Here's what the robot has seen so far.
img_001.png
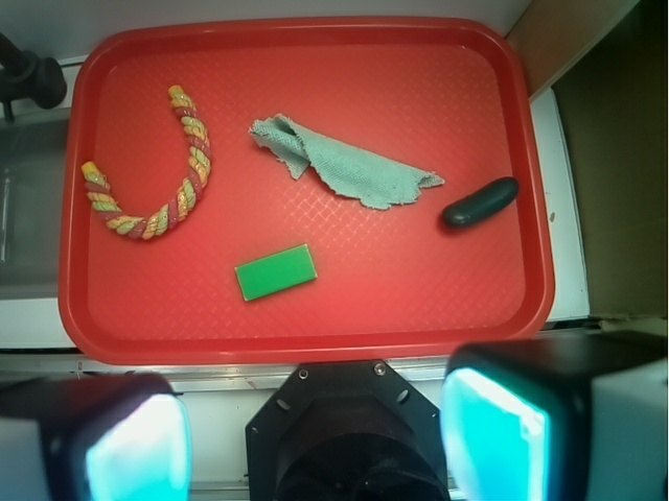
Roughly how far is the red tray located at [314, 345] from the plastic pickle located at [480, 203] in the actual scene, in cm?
18.1
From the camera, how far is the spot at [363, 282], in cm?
29.1
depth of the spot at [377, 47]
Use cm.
31.0
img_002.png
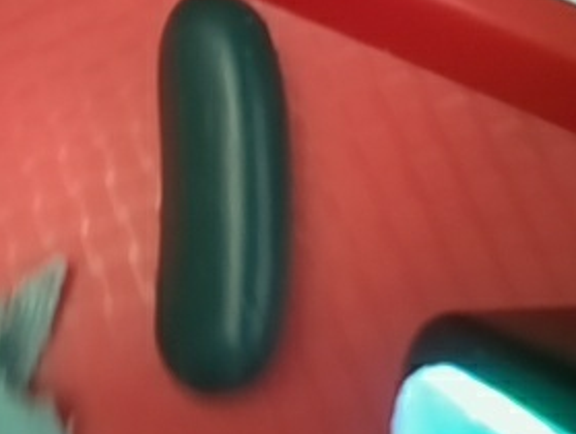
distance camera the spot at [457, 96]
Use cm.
14.7
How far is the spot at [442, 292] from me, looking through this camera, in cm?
14.4
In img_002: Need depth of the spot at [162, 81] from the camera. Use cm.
13.4
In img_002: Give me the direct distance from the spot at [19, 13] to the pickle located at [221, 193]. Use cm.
6.5
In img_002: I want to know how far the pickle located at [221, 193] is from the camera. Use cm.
12.7
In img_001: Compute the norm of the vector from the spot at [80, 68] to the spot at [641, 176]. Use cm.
48.2
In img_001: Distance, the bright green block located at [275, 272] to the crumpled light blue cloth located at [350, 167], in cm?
10.8
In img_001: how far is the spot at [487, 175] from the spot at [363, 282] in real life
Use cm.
14.9
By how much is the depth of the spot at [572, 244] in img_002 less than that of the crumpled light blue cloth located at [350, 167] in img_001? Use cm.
14.3
